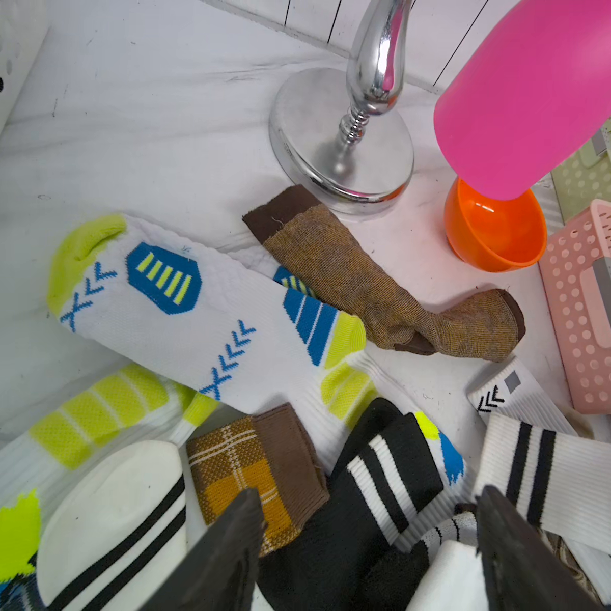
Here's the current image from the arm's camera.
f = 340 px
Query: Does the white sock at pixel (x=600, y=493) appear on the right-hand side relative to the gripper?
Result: yes
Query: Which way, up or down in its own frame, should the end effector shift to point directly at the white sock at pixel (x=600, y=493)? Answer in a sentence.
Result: In the end effector's frame, the vertical direction toward the white sock at pixel (x=600, y=493) is down.
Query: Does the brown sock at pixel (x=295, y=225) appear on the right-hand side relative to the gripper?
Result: no
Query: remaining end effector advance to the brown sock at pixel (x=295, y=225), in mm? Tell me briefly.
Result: Something like 188 mm.
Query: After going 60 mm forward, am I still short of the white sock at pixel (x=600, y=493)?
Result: yes
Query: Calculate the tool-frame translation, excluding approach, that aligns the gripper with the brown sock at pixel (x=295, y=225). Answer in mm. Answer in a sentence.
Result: The gripper should go 45 mm left and 24 mm up.
